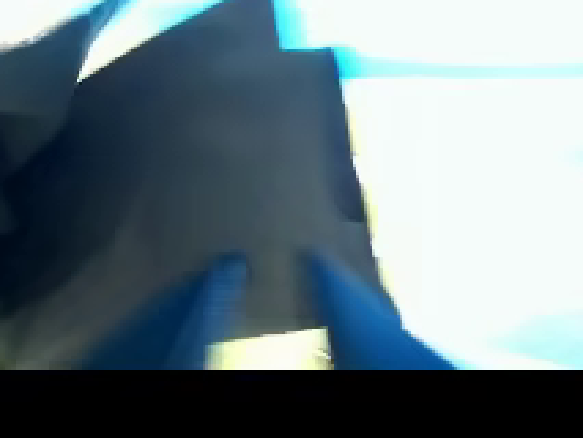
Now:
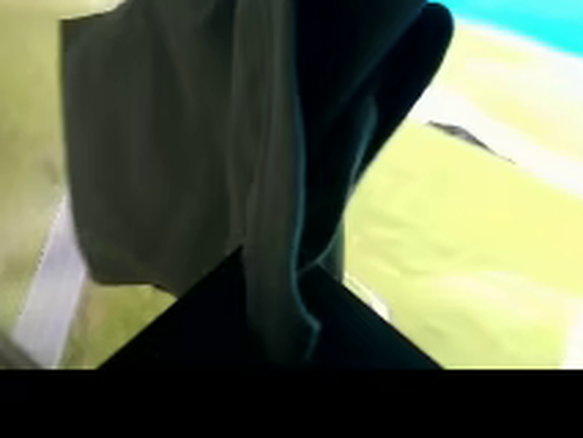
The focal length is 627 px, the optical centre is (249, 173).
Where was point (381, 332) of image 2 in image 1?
on the gripper
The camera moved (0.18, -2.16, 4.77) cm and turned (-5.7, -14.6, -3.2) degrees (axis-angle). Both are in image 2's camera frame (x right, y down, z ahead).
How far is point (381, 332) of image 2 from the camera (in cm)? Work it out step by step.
Match in image 1: it moves with the camera, so can't triangulate
Depth by eye ≈ 11.7 cm
